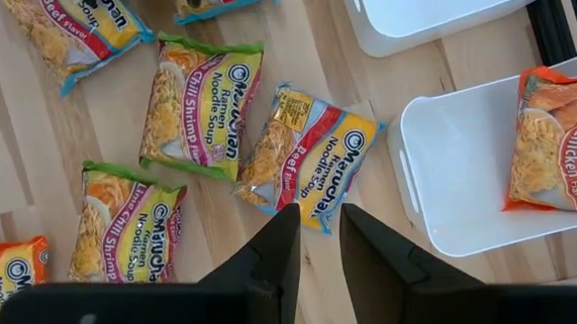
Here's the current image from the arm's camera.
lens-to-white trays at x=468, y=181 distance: 13.6 inches.
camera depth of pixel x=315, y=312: 13.9 inches.
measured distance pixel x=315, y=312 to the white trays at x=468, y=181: 8.5 inches.
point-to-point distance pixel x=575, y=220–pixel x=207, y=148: 13.0 inches.
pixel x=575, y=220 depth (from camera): 10.8 inches.
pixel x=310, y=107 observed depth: 12.4 inches.
